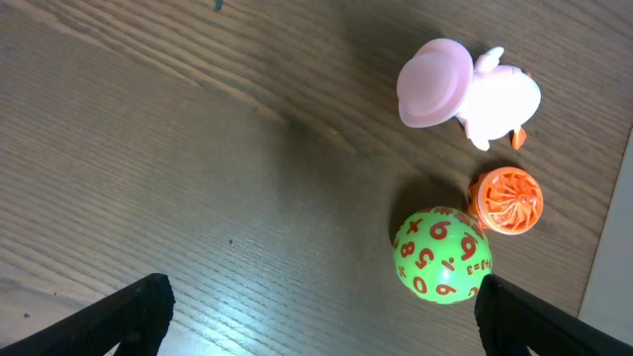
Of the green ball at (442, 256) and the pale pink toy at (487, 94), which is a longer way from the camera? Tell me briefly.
The pale pink toy is further.

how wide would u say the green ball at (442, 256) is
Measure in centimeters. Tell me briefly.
The green ball at (442, 256): about 6.1 cm.

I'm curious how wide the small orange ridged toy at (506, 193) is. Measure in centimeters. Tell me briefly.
Looks like 5.4 cm.

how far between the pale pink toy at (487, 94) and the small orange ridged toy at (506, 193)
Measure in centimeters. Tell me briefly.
The distance is about 7.6 cm.

